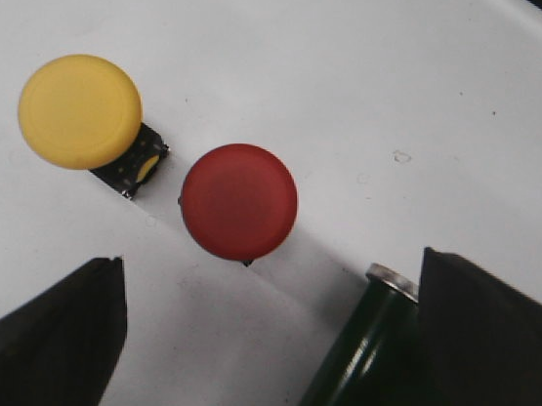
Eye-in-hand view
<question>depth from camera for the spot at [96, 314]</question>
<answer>~9.6 centimetres</answer>
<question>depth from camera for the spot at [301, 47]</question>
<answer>~24.5 centimetres</answer>
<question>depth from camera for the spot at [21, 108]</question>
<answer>~15.4 centimetres</answer>
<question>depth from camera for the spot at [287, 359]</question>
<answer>~22.2 centimetres</answer>
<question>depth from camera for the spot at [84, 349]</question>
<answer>~9.1 centimetres</answer>
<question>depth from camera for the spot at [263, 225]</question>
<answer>~15.5 centimetres</answer>
